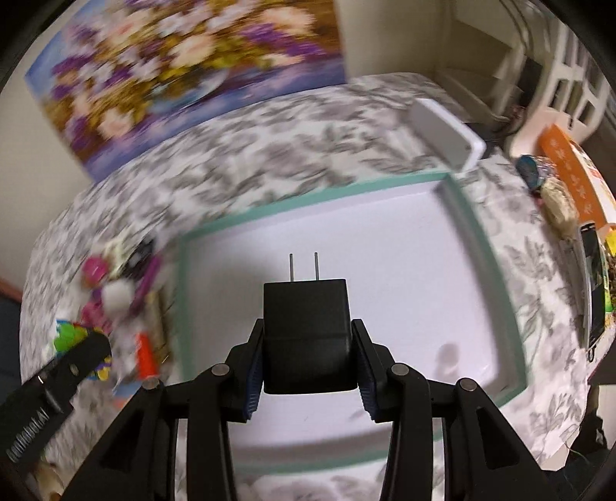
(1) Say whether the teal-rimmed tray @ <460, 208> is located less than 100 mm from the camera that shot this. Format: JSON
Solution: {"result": false}
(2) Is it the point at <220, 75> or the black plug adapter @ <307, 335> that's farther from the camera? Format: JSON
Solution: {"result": "point at <220, 75>"}
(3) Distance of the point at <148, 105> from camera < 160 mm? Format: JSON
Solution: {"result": false}
